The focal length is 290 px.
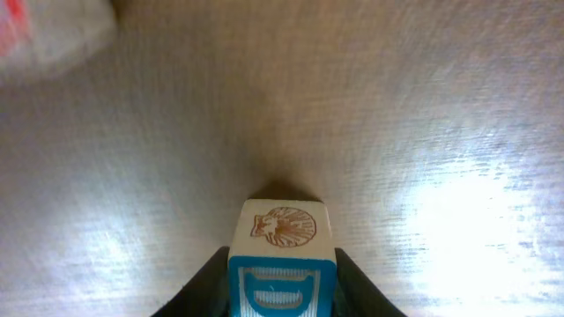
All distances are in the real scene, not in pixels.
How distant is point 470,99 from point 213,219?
97 millimetres

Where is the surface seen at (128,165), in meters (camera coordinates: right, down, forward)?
(-0.055, 0.003, 0.103)

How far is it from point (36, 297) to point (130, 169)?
0.087m

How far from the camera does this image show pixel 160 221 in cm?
11.1

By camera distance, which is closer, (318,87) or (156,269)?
(318,87)

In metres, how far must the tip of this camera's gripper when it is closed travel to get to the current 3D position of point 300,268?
0.023

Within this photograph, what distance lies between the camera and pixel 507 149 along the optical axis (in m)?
0.094

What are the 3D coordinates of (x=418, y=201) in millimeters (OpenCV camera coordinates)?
(50, 16, 103)

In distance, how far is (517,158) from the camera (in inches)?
3.74

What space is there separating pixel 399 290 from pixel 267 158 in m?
0.080

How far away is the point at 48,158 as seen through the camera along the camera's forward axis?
0.103 m

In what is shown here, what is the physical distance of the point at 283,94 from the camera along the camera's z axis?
91 millimetres

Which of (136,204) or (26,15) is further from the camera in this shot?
(136,204)

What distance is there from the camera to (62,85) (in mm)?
93

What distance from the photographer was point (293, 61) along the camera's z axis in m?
0.087

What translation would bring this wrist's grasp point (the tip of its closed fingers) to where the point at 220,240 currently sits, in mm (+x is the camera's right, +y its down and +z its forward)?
(-23, -2, 18)

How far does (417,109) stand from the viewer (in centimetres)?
9.1

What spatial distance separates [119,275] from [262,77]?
0.344 feet

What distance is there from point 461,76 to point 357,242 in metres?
0.067

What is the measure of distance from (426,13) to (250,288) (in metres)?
0.090

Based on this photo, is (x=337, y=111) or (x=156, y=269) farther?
(x=156, y=269)

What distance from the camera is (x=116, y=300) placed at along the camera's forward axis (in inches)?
5.05

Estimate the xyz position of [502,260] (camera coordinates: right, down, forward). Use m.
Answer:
(0.087, 0.040, 0.110)

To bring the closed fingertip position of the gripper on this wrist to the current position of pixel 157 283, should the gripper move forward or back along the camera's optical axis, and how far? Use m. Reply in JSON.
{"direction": "forward", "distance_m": 0.028}

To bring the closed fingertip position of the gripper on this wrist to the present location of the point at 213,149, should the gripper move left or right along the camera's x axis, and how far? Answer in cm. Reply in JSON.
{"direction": "left", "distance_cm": 2.3}
